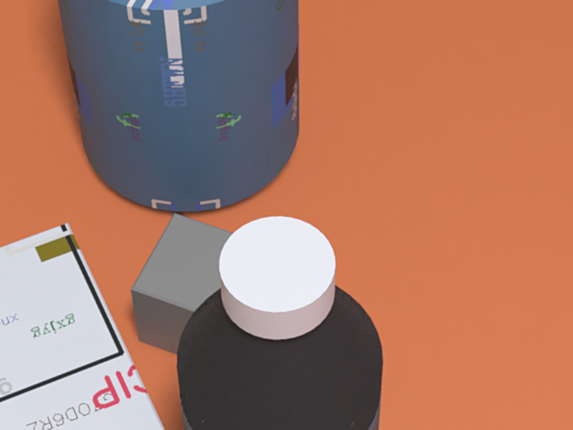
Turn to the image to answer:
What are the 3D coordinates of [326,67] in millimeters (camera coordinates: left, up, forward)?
(-16, 60, 671)

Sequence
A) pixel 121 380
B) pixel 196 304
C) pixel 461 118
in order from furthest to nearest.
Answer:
pixel 461 118
pixel 196 304
pixel 121 380

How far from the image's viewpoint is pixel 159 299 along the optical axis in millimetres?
564

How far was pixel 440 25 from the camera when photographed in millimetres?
684

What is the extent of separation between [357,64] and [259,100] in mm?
96

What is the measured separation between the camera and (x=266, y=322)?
424 millimetres

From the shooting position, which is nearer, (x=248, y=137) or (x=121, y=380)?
(x=121, y=380)

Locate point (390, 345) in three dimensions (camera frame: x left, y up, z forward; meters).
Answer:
(-0.037, -0.047, 0.593)

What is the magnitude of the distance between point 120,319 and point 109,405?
0.087 meters

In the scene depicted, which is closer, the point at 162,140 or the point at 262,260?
the point at 262,260

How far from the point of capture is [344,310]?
0.450m

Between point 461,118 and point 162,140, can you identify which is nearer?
point 162,140

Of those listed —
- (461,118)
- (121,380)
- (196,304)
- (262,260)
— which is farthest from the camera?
(461,118)

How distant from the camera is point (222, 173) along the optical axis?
606mm

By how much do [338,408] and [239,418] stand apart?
2.7 centimetres

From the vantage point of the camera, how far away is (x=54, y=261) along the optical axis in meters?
0.548

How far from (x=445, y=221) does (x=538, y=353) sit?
65 mm

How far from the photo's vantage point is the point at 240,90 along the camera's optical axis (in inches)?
22.62

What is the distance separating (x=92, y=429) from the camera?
1.676 feet

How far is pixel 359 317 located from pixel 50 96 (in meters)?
0.246

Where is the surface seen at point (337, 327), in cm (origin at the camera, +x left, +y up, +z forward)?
(-1.4, -3.0, 44.4)

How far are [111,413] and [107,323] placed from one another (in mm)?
33

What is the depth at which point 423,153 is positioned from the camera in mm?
644
